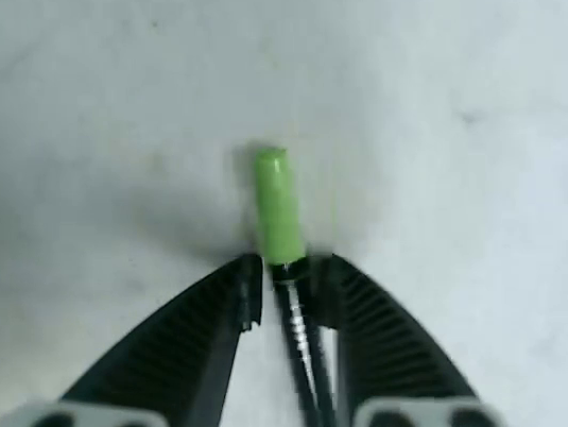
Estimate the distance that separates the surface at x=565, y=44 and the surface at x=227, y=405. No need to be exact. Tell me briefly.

approx 135 millimeters

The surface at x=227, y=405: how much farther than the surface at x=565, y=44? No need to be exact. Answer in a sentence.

It's 34 millimeters farther away.

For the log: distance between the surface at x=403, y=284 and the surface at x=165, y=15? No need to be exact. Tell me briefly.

About 93 millimeters, straight-line.

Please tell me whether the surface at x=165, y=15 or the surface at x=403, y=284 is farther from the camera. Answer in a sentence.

It would be the surface at x=403, y=284.

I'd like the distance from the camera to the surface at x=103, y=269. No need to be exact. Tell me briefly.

130 millimeters.

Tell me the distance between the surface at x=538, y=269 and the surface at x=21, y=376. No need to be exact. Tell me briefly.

Straight line: 152 millimeters.

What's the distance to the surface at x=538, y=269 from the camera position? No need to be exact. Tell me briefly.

135 millimeters from the camera.

